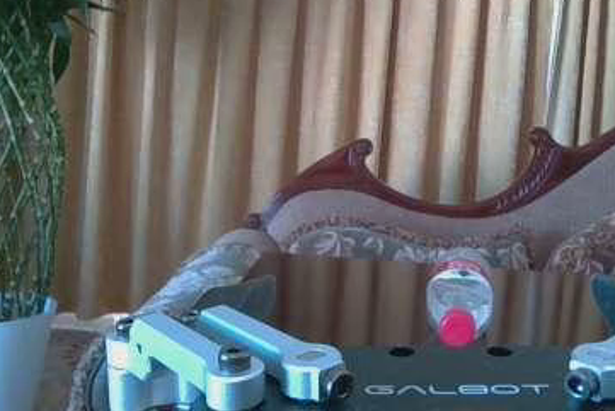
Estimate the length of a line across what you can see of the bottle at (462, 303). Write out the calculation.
Real size ≈ 6.4 cm
Edge pixels: (426, 303), (493, 303)
Size in pixels = 493 − 426 = 67 px
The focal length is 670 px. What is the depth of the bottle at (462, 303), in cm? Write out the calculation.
Distance = focal length × real size ÷ size in pixels = 670 × 6.4 ÷ 67 = 64.0 cm
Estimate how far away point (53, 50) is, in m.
2.101
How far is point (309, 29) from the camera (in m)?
2.620
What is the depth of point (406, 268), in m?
0.889
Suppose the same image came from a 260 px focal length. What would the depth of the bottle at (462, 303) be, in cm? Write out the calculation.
Distance = focal length × real size ÷ size in pixels = 260 × 6.4 ÷ 67 = 24.8 cm
